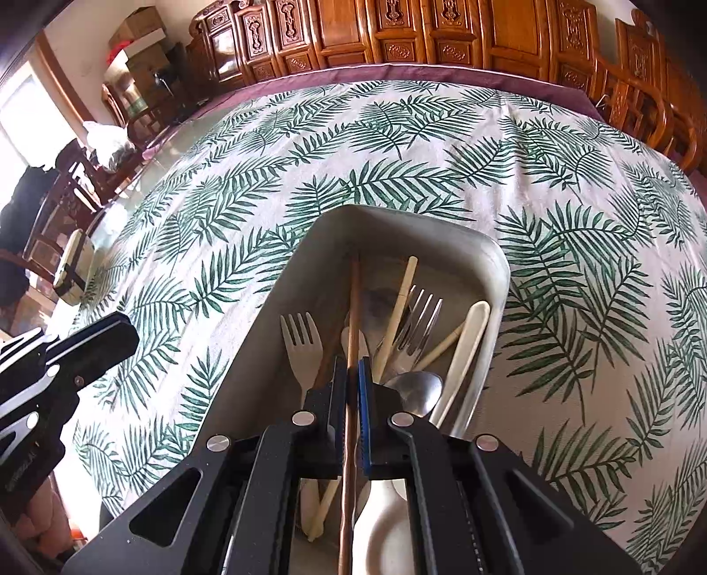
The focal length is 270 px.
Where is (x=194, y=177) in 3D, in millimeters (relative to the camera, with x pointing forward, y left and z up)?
(373, 269, 207)

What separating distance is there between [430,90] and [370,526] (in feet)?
1.815

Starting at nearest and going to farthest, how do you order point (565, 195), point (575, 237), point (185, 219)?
point (575, 237), point (565, 195), point (185, 219)

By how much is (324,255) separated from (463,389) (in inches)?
4.91

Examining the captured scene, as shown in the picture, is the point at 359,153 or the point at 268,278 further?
the point at 359,153

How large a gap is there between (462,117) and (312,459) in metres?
0.403

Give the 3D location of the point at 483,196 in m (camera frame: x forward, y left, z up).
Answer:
(0.219, -0.122, 0.095)

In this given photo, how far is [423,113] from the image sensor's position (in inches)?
12.22

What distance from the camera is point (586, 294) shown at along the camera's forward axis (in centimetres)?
15.6

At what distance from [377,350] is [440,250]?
75 mm

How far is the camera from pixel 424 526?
4.1 cm

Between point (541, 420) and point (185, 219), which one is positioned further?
point (185, 219)

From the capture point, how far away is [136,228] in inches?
14.08

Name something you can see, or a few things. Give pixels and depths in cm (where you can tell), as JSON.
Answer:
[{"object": "beige fork", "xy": [301, 341], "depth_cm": 17.0}, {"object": "metal fork", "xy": [420, 319], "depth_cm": 16.4}, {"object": "metal spoon", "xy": [416, 389], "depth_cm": 14.4}, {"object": "brown chopstick", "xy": [355, 301]}, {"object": "grey rectangular tray", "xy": [398, 217], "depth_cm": 16.1}, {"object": "cream spoon", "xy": [469, 350], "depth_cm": 14.9}]

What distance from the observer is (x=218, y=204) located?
0.994 feet

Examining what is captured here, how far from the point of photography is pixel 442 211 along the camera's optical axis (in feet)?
0.721

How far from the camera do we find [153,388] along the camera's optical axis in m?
0.201

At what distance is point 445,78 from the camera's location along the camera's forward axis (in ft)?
1.992
